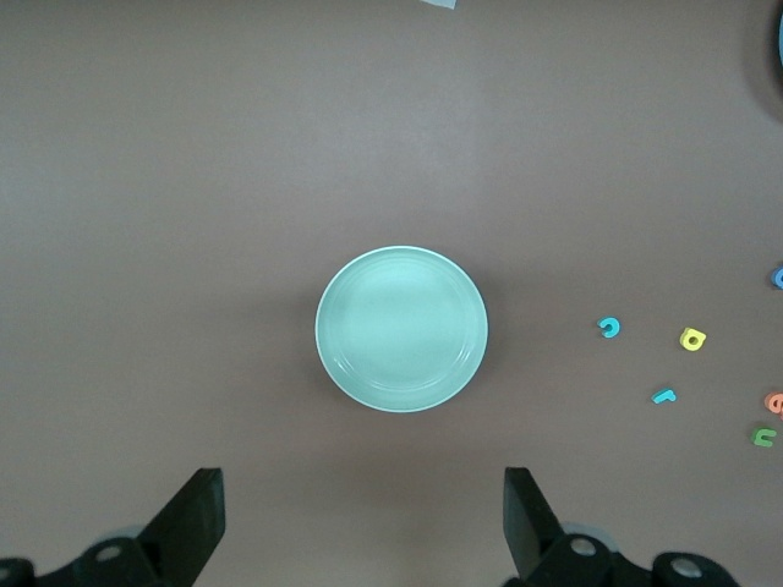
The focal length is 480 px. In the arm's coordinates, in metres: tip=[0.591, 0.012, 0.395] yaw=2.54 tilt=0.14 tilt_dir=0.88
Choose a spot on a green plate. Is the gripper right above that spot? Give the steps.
Green plate: pixel (400, 318)
Spot straight below the gripper: (390, 276)
Gap right in the picture ≈ 0.011 m
Gap up in the picture ≈ -0.051 m
Picture right, in the arm's axes = (cos(yaw), sin(yaw)) = (cos(2.54), sin(2.54)) = (-0.824, 0.566)
Picture up, in the arm's axes = (-sin(yaw), cos(yaw)) = (-0.566, -0.824)
Move = gap right × picture right + gap up × picture up = 0.011 × (-0.824, 0.566) + (-0.051) × (-0.566, -0.824) = (0.020, 0.048) m
Goal = tip + move = (0.591, 0.012) + (0.020, 0.048) = (0.611, 0.060) m
Length of the move = √(0.020² + 0.048²) = 0.052 m
Lined up (within 0.02 m)? 0.052 ≥ 0.02, so no
